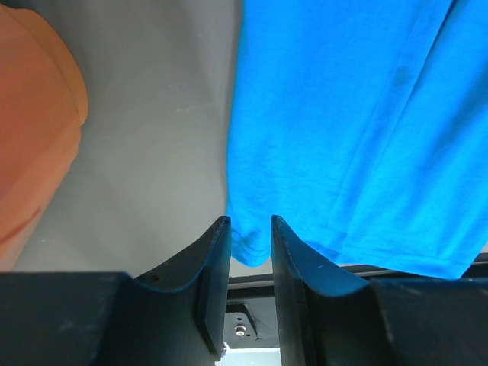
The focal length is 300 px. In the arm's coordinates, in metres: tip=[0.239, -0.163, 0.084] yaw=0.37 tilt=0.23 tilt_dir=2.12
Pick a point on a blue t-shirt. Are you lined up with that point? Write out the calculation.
Blue t-shirt: at (358, 133)
Where the gripper would land: (254, 153)
Offset right in the image ≈ 0.067 m
Offset up in the image ≈ 0.015 m
Image right, in the arm's axes = (cos(yaw), sin(yaw)) = (cos(0.37), sin(0.37)) = (0.932, 0.362)
Image up, in the arm's axes = (-sin(yaw), cos(yaw)) = (-0.362, 0.932)
Move = offset right × image right + offset up × image up = 0.067 × (0.932, 0.362) + 0.015 × (-0.362, 0.932) = (0.057, 0.038) m
Target = tip + move = (0.239, -0.163) + (0.057, 0.038) = (0.296, -0.125) m
Distance to move = √(0.057² + 0.038²) = 0.069 m
Lined up (within 0.02 m)? 0.069 ≥ 0.02, so no
